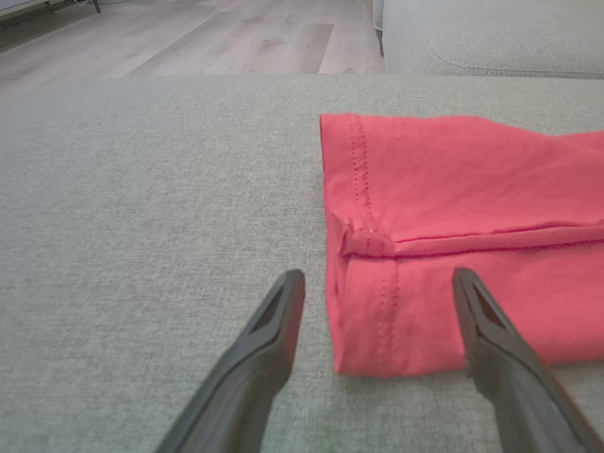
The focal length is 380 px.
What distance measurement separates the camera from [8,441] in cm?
11.6

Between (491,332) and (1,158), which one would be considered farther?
(1,158)

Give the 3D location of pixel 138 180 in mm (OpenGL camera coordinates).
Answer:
(-81, 22, -209)

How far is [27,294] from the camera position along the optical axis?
15.8 centimetres

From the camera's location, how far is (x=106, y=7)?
2664 millimetres

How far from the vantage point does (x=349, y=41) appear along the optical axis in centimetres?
182.2

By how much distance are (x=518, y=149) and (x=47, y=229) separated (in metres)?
0.218

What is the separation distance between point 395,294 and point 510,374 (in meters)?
0.056

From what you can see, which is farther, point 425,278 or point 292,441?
point 425,278

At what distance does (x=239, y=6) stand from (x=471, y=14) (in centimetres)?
230.2

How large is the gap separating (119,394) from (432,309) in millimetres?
100

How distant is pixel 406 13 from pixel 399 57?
0.130 meters

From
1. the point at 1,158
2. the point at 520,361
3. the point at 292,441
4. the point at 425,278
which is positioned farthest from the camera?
the point at 1,158

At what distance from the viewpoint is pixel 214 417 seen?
6.6cm

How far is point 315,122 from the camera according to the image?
246 mm

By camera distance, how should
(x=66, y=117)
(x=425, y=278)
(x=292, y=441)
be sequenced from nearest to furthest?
1. (x=292, y=441)
2. (x=425, y=278)
3. (x=66, y=117)

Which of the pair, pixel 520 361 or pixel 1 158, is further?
pixel 1 158

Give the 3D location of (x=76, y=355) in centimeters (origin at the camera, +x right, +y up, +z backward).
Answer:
(-7.3, -4.2, -13.4)

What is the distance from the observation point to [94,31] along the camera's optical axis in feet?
7.074

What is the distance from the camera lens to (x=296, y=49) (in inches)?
68.51

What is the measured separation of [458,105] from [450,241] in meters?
0.155

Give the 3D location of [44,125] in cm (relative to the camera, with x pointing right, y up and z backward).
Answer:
(-17.4, 6.9, -29.3)

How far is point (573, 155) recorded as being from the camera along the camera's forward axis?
0.161m
